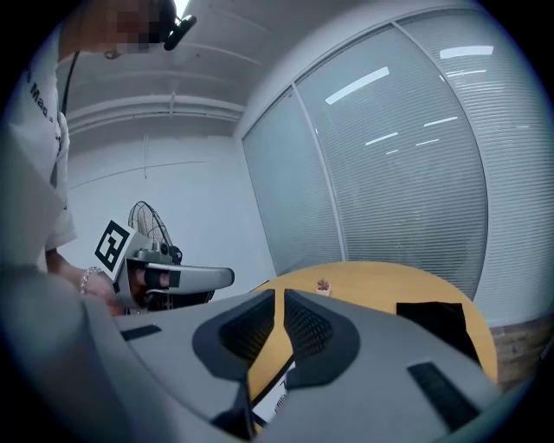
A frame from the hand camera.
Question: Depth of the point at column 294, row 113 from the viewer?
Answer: Roughly 1.06 m

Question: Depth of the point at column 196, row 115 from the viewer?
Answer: Roughly 1.29 m

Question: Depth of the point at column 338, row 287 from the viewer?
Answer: Roughly 0.55 m

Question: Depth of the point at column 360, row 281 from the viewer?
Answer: Roughly 0.54 m

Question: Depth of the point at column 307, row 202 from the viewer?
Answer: Roughly 1.24 m

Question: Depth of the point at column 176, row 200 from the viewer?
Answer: Roughly 1.39 m

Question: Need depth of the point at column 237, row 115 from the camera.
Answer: Roughly 1.61 m

